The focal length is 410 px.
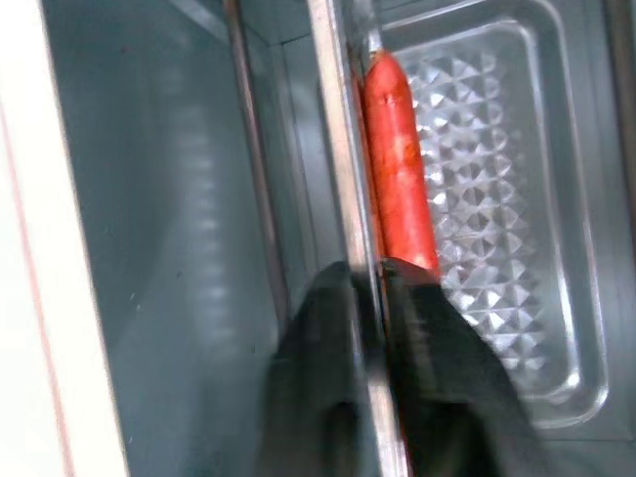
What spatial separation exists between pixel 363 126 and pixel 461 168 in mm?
187

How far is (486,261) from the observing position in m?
0.268

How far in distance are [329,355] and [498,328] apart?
0.232 meters

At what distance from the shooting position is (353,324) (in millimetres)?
68

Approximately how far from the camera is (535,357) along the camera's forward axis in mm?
256

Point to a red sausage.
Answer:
(397, 167)

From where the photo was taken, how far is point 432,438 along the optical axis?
2.38 inches

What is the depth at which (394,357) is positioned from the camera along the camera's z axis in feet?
0.230

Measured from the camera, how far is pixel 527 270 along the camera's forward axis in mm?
257

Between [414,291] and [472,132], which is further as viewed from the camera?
[472,132]

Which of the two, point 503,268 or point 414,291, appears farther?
point 503,268

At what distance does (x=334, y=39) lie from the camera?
86 mm

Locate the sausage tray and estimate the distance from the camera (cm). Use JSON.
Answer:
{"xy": [345, 146], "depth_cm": 8.5}

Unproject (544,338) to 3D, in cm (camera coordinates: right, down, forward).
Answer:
(14.2, 6.3, 25.2)

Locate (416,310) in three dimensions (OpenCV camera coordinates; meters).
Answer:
(0.017, 0.013, 0.070)

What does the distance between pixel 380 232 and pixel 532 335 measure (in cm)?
20.1

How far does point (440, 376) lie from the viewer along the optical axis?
61 mm

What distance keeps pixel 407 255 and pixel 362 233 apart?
25 millimetres
